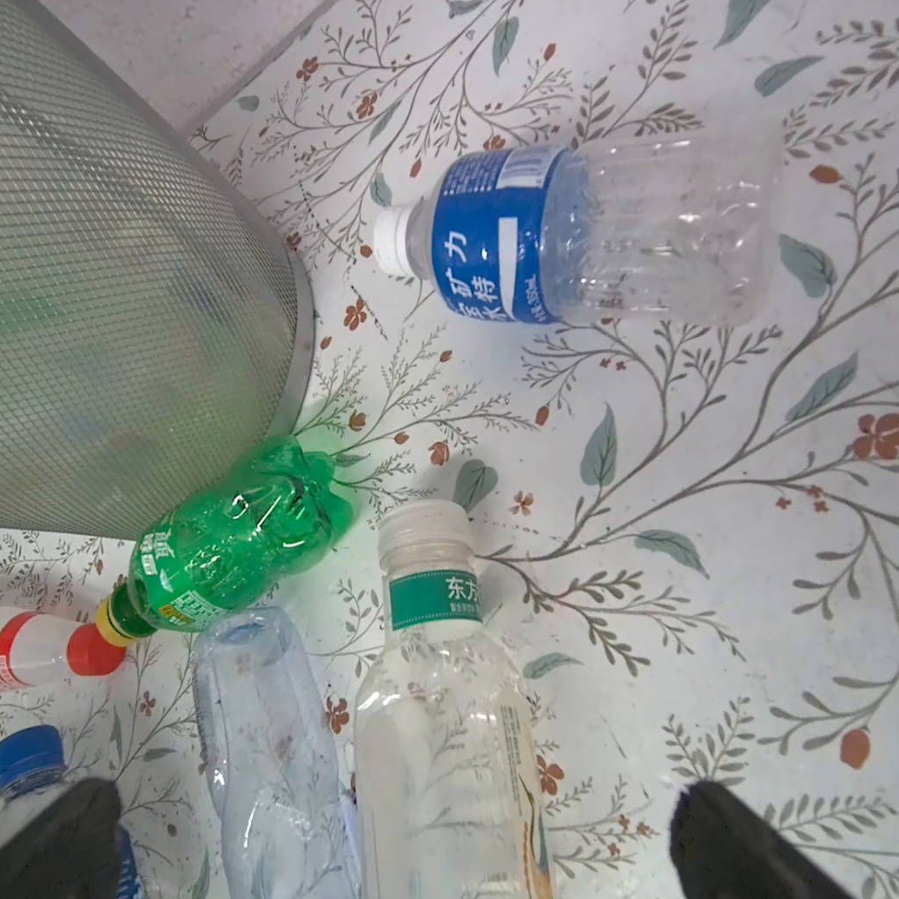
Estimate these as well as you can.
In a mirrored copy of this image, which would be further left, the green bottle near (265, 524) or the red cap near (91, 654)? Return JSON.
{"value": "the green bottle"}
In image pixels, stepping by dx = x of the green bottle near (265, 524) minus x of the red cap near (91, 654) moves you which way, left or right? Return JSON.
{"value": "right"}
